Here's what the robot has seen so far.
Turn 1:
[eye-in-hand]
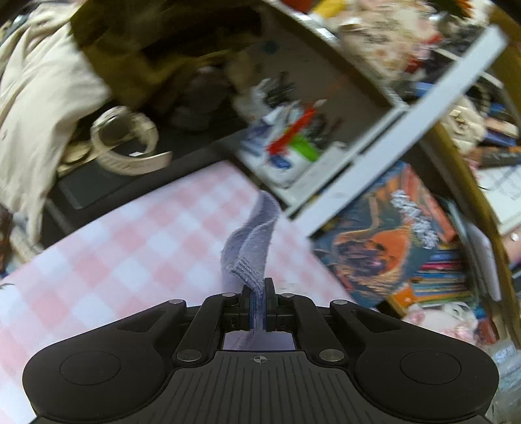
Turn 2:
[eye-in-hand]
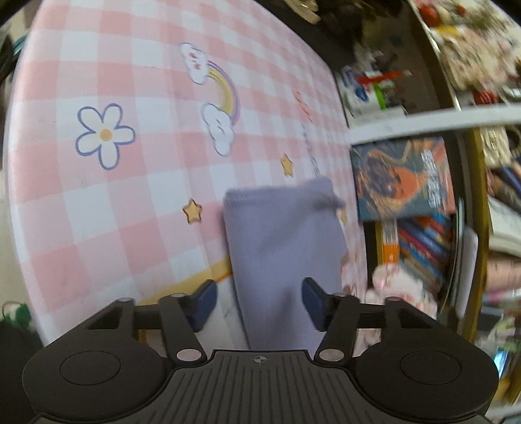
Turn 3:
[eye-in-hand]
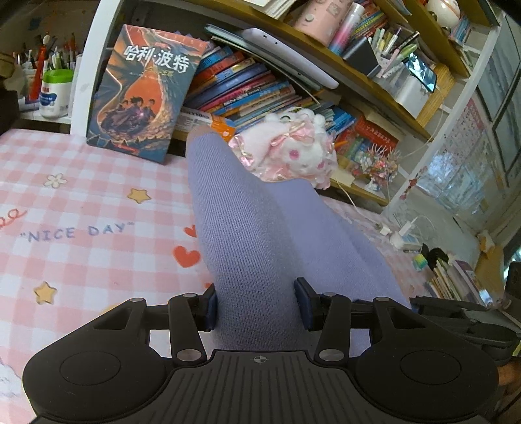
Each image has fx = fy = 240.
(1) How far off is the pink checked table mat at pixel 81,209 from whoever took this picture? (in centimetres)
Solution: Around 25.4 cm.
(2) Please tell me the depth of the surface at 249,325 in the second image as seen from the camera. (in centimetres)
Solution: Somewhere near 17.8 cm.
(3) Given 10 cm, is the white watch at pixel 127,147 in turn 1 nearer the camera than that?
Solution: no
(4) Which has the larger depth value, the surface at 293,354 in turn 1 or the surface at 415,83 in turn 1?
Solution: The surface at 415,83 in turn 1 is further away.
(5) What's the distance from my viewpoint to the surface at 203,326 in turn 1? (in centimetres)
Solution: 7.6 cm, roughly.
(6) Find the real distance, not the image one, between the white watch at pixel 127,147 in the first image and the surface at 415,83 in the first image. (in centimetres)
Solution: Somewhere around 48.9 cm.
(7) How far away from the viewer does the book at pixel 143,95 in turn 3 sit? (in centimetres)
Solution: Approximately 33.7 cm.
